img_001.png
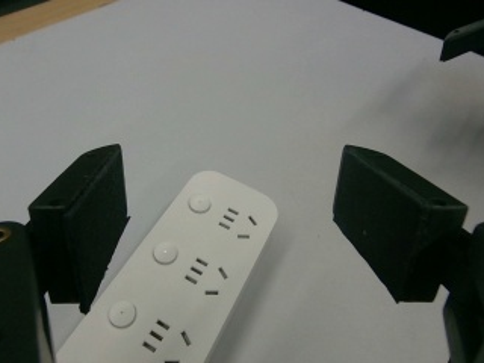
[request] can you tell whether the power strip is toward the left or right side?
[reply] left
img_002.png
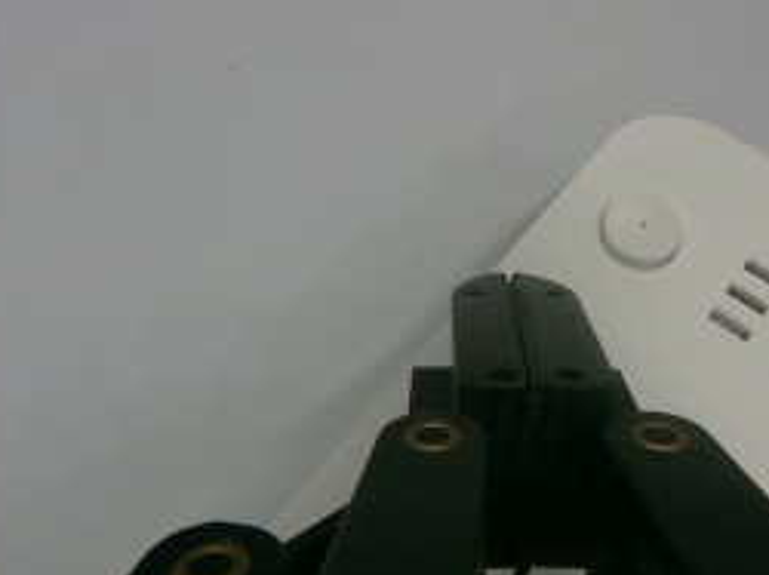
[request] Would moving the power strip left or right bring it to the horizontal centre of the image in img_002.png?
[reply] left
